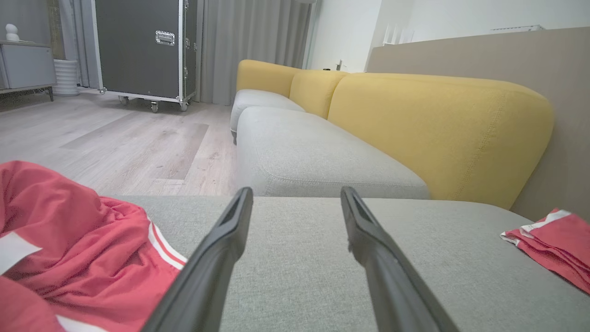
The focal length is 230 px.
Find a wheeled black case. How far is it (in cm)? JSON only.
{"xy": [144, 39], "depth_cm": 194.1}
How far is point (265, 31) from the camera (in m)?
3.10
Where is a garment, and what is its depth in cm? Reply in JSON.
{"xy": [91, 263], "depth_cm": 17.9}
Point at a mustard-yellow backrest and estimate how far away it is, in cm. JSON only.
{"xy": [463, 128], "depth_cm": 67.4}
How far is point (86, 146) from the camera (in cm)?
126.6
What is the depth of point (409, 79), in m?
0.96
